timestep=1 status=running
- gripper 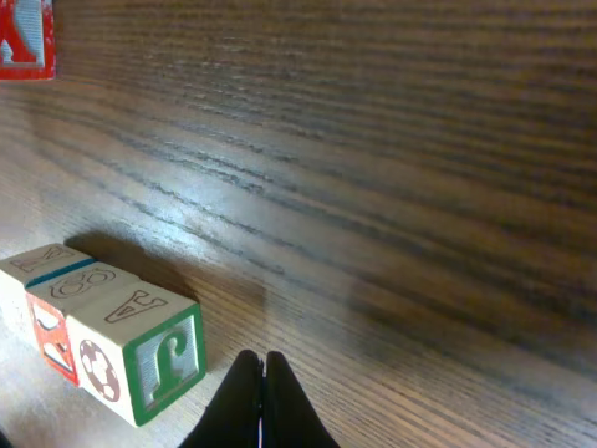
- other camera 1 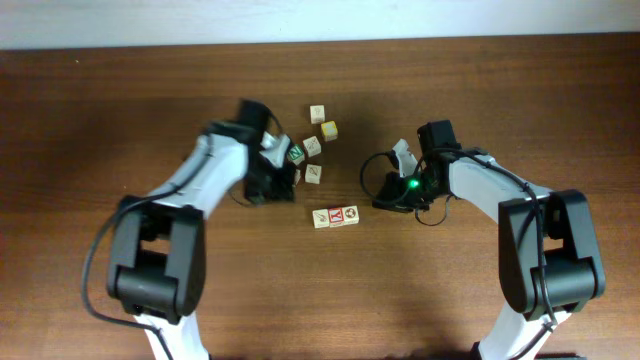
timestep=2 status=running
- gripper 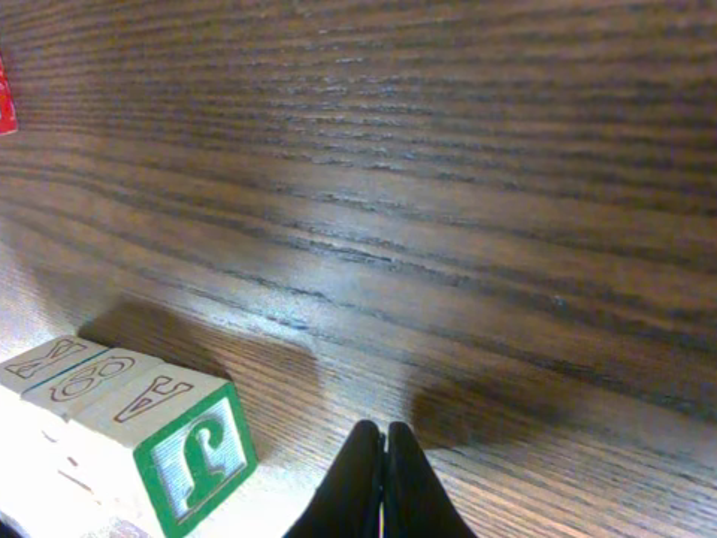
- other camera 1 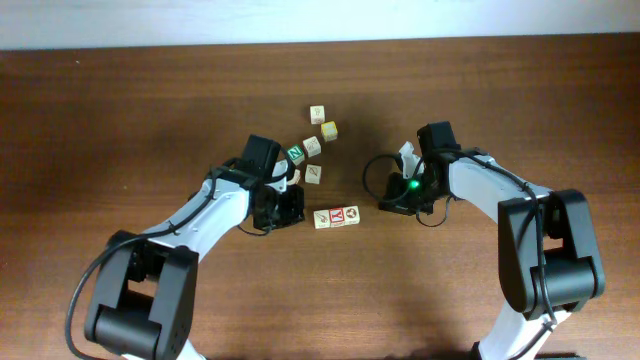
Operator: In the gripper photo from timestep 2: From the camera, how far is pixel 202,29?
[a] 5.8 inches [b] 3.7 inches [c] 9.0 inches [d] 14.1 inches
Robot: b
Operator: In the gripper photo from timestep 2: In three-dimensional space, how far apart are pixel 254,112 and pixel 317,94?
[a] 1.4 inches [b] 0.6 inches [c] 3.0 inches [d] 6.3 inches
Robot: b
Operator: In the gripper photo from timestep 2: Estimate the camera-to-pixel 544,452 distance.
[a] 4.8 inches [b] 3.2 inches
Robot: b
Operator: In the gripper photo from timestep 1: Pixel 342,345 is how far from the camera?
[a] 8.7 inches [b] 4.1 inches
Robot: b
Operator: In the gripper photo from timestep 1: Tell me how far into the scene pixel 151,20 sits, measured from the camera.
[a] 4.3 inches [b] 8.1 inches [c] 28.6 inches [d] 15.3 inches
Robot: a
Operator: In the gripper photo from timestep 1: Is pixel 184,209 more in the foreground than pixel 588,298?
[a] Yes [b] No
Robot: b
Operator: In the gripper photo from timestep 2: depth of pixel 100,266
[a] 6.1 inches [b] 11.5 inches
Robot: a
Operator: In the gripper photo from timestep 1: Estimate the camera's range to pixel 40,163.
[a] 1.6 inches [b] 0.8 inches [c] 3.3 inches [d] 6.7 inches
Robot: d
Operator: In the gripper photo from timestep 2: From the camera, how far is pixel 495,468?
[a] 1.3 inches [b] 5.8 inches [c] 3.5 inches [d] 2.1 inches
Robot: c
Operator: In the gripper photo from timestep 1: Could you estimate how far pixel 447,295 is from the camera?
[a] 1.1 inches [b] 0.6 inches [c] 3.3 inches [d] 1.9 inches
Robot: c
